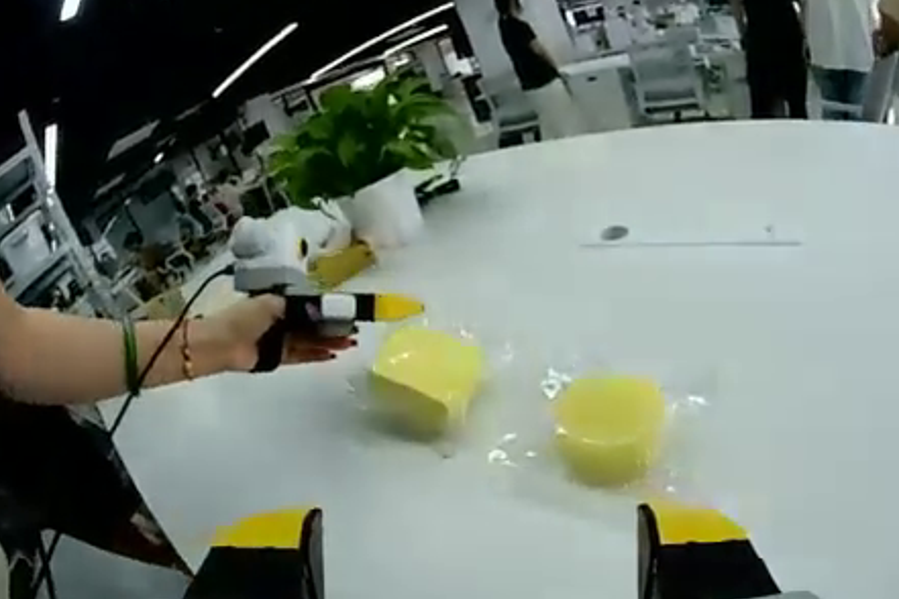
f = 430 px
I need to know which of the square block at (425, 382) and the round block at (606, 426) is farther from the camera.
Answer: Of the square block at (425, 382) and the round block at (606, 426), the more remote from the camera is the square block.
Please identify which of the bench at (847, 353) and the flat white strip at (692, 239) is nearest the camera.
Answer: Between the flat white strip at (692, 239) and the bench at (847, 353), the nearer to the camera turns out to be the bench.
Quick one: is the square block at (425, 382) under 12 cm wide? Write 1 for yes and 0 for no.
Answer: 1
From this vantage point, how far off is the leafy green plant at (361, 141)?
Answer: From the viewpoint of this photo, the leafy green plant at (361, 141) is 68.6 cm away.
